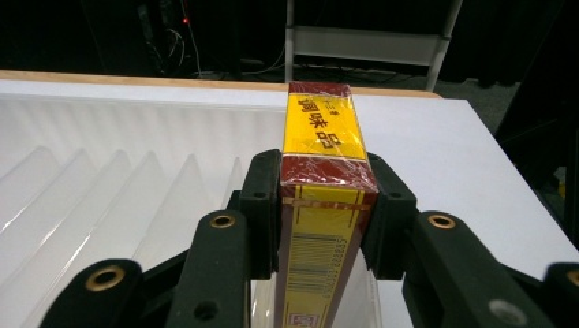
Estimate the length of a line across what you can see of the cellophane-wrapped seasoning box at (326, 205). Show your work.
True size ≈ 2.4 cm
Opposite edges: (281, 204), (372, 207)
Size in the image = sqrt((372 - 281)^2 + (207 - 204)^2) = 91 px
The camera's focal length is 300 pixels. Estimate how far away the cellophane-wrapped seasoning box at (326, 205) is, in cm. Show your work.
Depth = focal length * true size / size in the image = 300 * 2.4 / 91 = 7.9 cm
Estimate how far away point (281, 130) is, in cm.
17.2
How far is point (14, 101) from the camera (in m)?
0.18
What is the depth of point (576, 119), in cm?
93.7
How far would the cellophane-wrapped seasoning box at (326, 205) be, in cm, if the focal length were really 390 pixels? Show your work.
Depth = focal length * true size / size in the image = 390 * 2.4 / 91 = 10.3 cm
